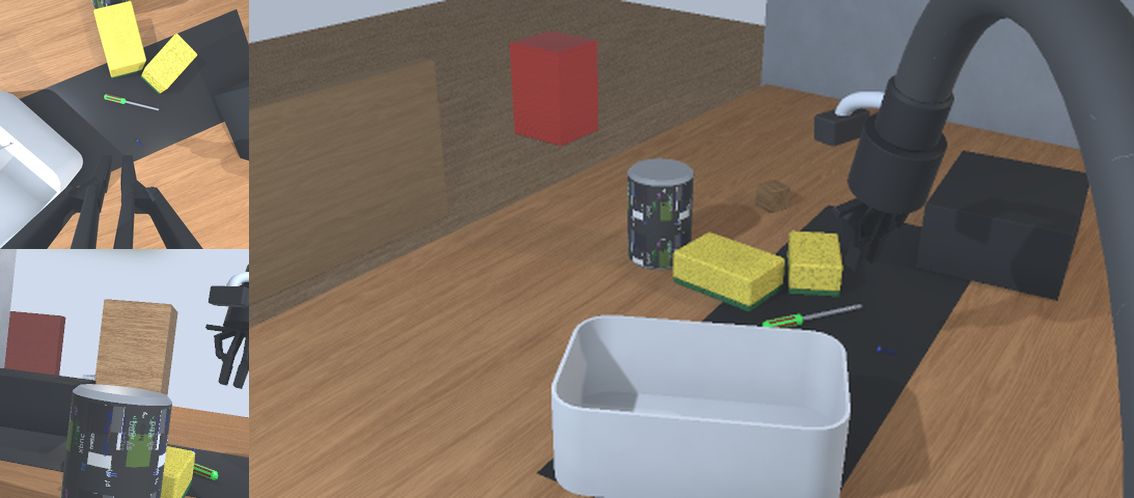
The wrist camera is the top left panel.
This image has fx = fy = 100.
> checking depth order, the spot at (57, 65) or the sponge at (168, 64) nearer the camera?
The sponge at (168, 64)
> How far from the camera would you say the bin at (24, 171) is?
207mm
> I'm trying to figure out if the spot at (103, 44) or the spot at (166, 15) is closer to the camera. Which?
The spot at (103, 44)
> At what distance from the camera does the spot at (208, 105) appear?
222mm
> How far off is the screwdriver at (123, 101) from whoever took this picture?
202mm
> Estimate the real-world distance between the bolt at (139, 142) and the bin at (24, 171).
247mm
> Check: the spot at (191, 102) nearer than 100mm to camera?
No
